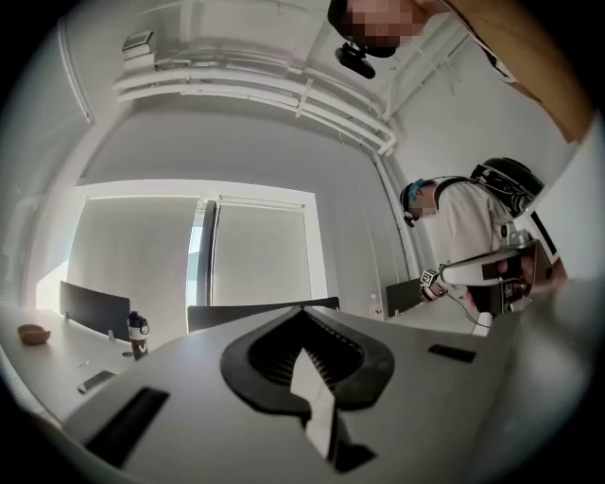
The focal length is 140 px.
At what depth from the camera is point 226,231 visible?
0.947 meters

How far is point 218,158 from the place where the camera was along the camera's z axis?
0.881 m

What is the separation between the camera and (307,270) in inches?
43.08

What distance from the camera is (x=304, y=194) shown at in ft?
3.615

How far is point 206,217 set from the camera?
0.927m

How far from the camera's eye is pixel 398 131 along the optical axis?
174.9 centimetres

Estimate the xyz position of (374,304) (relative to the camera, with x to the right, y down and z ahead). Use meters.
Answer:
(0.457, 0.405, 0.793)

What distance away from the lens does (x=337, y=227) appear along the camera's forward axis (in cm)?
109.6

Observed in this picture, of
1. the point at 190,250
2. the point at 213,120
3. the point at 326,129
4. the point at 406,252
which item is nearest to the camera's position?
the point at 190,250

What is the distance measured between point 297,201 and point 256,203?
34.0cm

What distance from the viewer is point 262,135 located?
1.120 metres

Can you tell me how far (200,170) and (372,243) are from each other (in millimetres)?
1491

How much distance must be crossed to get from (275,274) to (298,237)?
0.348 m

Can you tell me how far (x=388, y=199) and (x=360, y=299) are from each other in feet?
4.311

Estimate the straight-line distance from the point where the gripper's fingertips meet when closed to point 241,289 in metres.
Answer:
0.909

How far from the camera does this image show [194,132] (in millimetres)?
862

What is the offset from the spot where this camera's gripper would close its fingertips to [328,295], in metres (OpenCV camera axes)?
(0.161, 0.297, 0.755)

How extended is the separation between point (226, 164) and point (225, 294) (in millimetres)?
913

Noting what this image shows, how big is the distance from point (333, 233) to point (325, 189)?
1.350ft

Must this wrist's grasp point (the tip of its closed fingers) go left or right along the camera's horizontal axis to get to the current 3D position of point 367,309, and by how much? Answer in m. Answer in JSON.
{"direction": "right", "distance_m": 0.495}

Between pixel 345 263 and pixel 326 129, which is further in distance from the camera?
pixel 326 129

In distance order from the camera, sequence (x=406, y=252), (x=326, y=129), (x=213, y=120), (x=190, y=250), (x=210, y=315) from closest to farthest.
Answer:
(x=210, y=315), (x=190, y=250), (x=213, y=120), (x=406, y=252), (x=326, y=129)

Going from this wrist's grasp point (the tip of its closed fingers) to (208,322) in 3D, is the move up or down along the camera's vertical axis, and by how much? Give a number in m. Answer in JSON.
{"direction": "down", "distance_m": 0.331}

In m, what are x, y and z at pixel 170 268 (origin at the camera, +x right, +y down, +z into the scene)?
(-0.818, 0.177, 0.692)

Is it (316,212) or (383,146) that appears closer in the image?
(316,212)

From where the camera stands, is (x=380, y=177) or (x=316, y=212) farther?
(x=380, y=177)

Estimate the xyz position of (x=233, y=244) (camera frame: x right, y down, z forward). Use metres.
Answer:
(-0.477, 0.027, 0.942)
